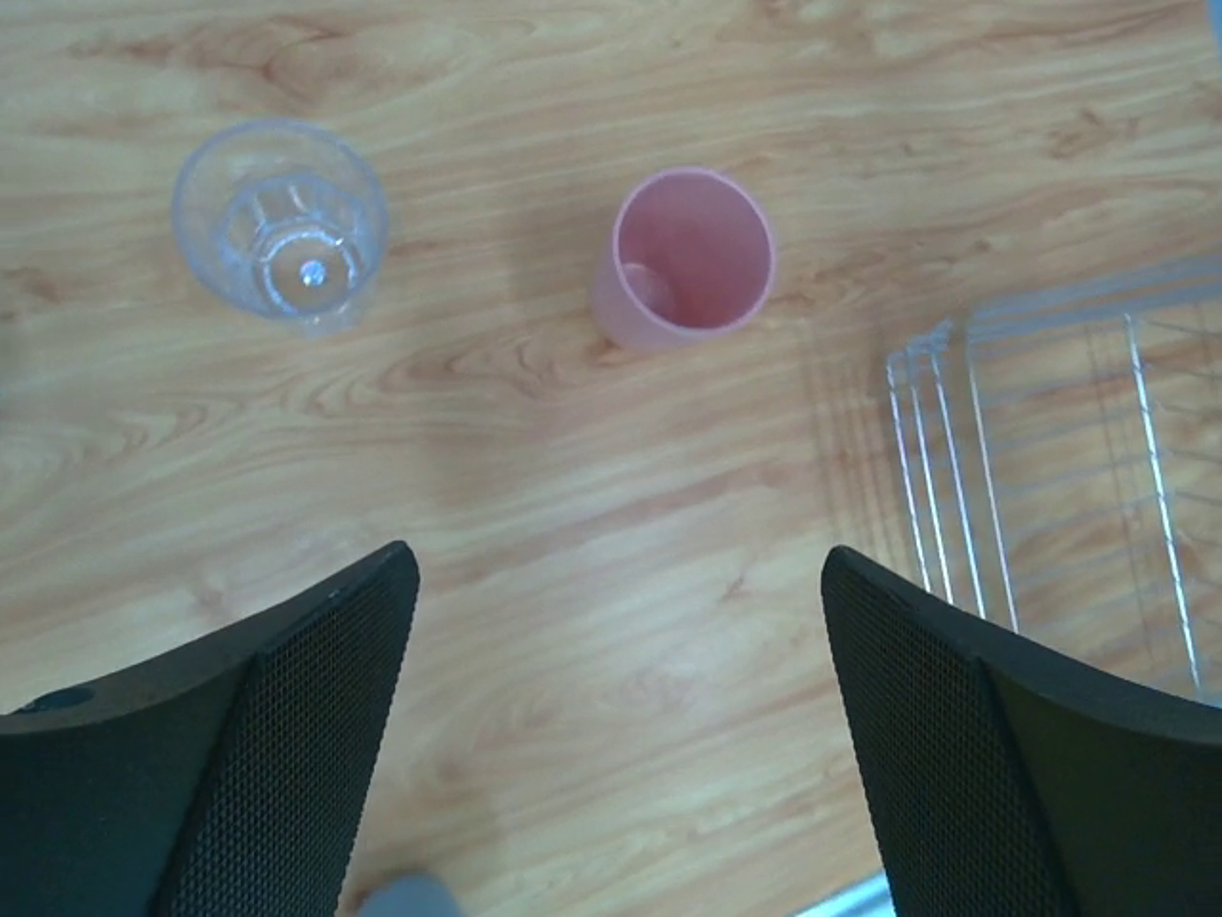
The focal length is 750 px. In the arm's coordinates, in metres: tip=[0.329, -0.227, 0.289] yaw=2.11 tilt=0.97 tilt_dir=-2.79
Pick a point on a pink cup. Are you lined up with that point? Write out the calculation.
Pink cup: pixel (690, 262)
Going straight down, the gripper lands at: (494, 539)
Gap right in the picture: about 0.100 m
Gap up in the picture: about 0.152 m
Picture right, in the arm's axes = (cos(yaw), sin(yaw)) = (cos(2.11), sin(2.11)) = (-0.513, 0.858)
Picture up, in the arm's axes = (-sin(yaw), cos(yaw)) = (-0.858, -0.513)
Move = gap right * picture right + gap up * picture up = 0.100 * (-0.513, 0.858) + 0.152 * (-0.858, -0.513) = (-0.182, 0.008) m
New position = tip + move = (0.329, -0.227) + (-0.182, 0.008) = (0.147, -0.219) m
Distance to move = sqrt((-0.182)^2 + 0.008^2) = 0.182 m
Lined up (within 0.02 m)? 0.182 >= 0.02, so no
